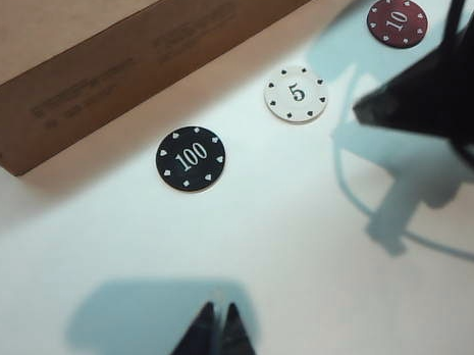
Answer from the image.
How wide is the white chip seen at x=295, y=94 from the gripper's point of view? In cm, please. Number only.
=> 3.8
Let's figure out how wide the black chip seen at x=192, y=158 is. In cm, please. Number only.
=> 3.8
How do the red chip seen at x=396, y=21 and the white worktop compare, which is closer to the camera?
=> white worktop
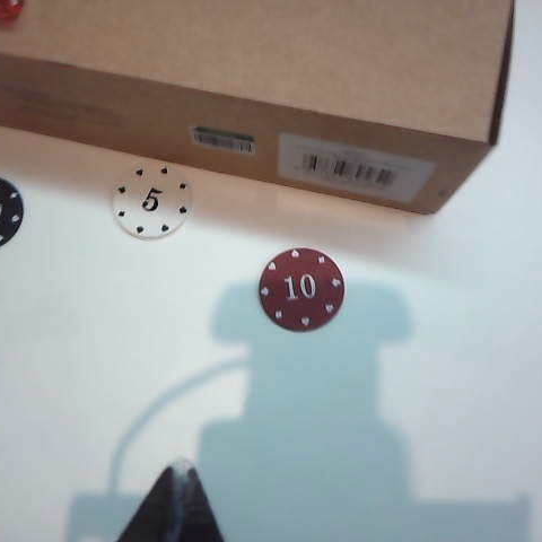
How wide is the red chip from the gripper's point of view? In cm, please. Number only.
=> 4.0
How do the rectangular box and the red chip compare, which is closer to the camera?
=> rectangular box
